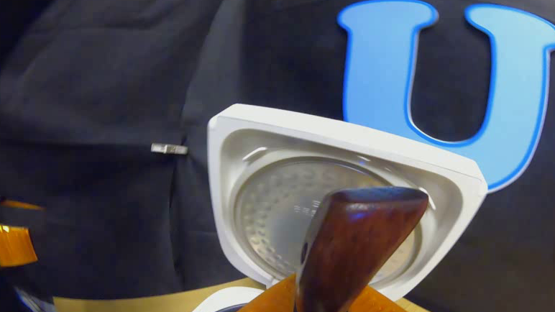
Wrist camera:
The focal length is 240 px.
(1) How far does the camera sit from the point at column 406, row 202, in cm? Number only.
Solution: 6.1
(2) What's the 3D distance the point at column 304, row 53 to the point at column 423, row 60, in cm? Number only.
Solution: 23.6
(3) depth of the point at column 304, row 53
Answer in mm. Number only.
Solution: 405
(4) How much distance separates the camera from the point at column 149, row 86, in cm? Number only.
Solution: 62.8
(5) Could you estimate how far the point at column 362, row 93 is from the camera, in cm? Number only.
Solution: 31.9
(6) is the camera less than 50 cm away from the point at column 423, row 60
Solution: yes
